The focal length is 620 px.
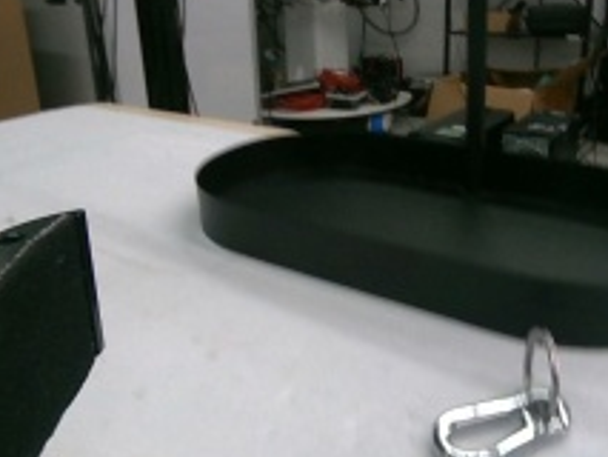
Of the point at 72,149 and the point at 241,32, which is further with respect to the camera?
the point at 241,32

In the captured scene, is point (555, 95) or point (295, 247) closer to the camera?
point (295, 247)

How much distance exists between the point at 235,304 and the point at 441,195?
175 mm

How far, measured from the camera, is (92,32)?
1.734 meters

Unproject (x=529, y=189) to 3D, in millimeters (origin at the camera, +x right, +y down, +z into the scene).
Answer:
(141, -24, 383)

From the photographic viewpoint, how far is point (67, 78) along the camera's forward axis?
2.311 meters

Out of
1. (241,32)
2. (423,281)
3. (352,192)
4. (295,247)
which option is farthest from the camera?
(241,32)

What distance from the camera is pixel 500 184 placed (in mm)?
393

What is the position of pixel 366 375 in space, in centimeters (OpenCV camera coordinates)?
(2.4, 5.5, 23.6)

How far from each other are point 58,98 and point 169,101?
107.1cm

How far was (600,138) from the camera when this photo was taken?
2786 mm

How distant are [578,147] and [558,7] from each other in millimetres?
925

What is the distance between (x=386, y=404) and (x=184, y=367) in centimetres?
8.1

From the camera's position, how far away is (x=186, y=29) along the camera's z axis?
2.510m

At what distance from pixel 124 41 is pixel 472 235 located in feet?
5.694

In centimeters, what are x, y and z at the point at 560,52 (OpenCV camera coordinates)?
(116.7, -79.8, 274.7)

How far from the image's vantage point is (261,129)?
23.64 inches

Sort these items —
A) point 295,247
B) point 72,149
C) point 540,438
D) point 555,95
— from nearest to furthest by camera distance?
point 540,438 < point 295,247 < point 72,149 < point 555,95

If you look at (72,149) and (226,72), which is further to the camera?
(226,72)

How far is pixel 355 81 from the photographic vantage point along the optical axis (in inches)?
128.68

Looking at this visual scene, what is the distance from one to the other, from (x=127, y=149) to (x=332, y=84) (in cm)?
282.0

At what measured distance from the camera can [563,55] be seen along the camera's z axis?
2743mm

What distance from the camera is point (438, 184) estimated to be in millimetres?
419
